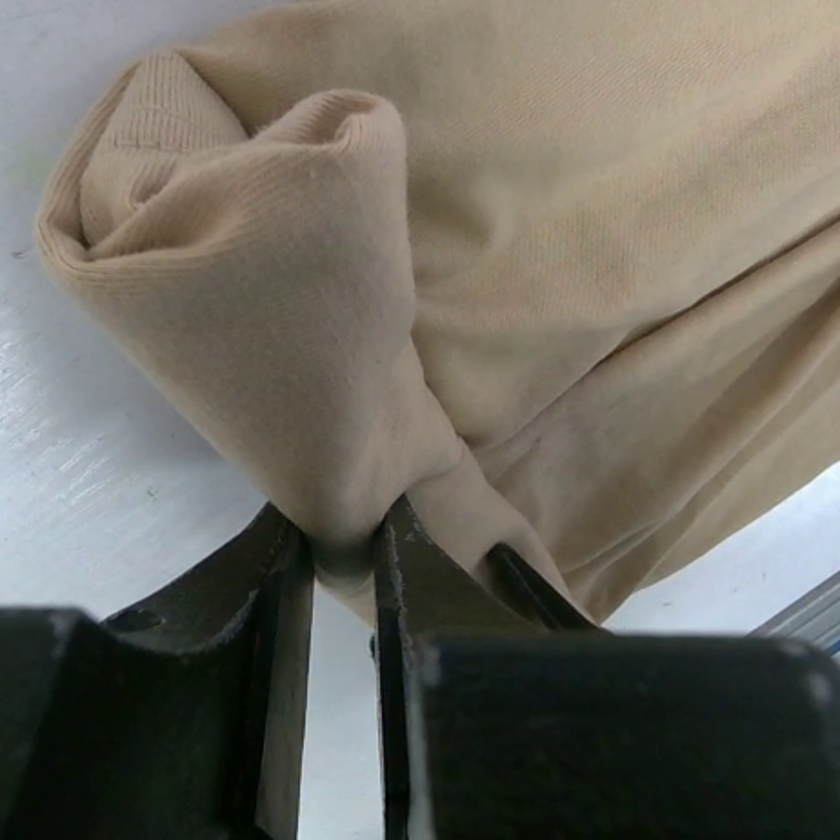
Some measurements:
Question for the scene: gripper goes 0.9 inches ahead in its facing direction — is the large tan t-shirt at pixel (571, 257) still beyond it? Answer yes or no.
yes

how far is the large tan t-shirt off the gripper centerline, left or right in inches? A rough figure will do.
right by 2 inches

